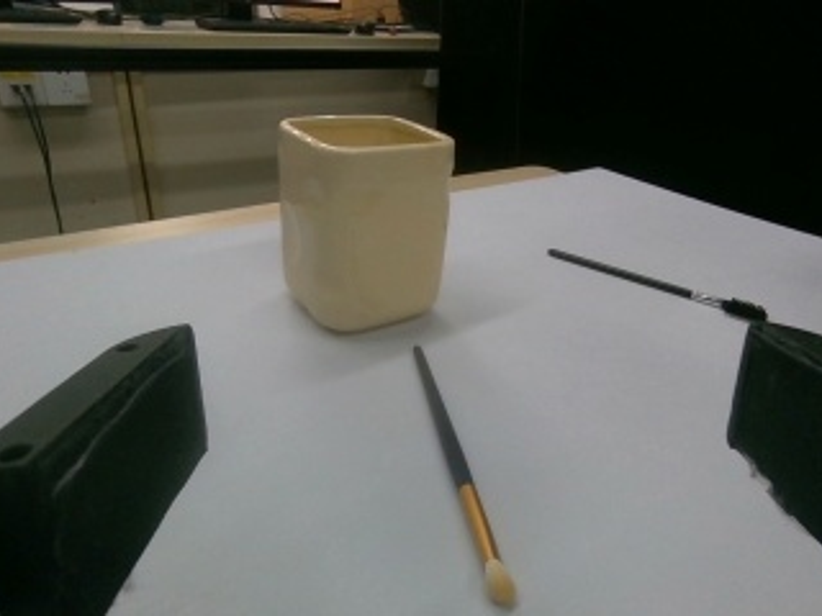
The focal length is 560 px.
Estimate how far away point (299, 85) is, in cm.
155.7
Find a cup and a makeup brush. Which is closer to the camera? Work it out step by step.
Cup: pixel (363, 162), depth ≈ 27.6 cm
Makeup brush: pixel (499, 583), depth ≈ 18.7 cm
Depths: 18.7 < 27.6
Closer to the camera: makeup brush
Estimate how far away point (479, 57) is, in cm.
141.5
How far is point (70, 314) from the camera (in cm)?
32.9
